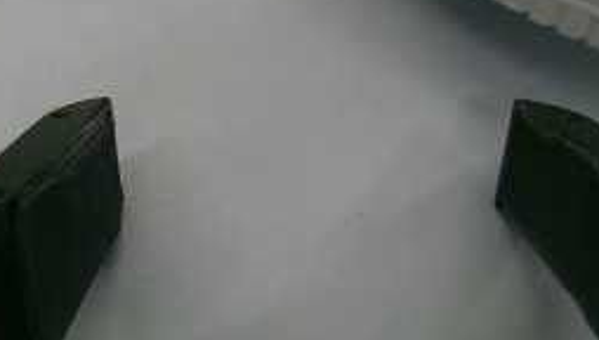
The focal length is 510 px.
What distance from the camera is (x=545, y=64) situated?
0.122 meters

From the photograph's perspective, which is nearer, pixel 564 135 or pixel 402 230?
pixel 564 135

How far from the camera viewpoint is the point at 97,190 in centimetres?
8.2

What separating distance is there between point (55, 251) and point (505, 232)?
8.4 centimetres

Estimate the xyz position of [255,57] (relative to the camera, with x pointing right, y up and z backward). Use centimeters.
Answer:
(-1.0, 2.6, -11.9)

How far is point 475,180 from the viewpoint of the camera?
0.361ft

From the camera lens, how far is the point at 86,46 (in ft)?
0.387

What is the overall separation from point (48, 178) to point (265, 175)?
0.049m

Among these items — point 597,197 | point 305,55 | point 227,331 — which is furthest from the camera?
point 305,55

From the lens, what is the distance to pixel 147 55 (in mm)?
118

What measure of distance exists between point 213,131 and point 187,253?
2.7 cm

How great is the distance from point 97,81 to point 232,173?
0.039 metres

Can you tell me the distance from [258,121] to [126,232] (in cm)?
3.6

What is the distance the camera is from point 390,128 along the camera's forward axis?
11.4cm

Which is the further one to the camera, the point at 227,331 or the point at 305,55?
the point at 305,55

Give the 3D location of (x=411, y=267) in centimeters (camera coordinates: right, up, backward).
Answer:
(2.2, -1.9, -10.2)

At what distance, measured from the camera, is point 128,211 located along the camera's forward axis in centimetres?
10.4

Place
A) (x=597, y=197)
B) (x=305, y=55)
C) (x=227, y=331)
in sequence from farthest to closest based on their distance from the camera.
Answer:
1. (x=305, y=55)
2. (x=227, y=331)
3. (x=597, y=197)

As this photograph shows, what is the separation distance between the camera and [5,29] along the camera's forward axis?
0.388 ft

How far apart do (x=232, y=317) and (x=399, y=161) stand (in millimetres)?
47

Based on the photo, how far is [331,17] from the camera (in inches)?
4.89

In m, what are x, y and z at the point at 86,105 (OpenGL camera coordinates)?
(-0.036, 0.011, -0.085)

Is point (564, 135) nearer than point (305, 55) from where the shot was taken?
Yes
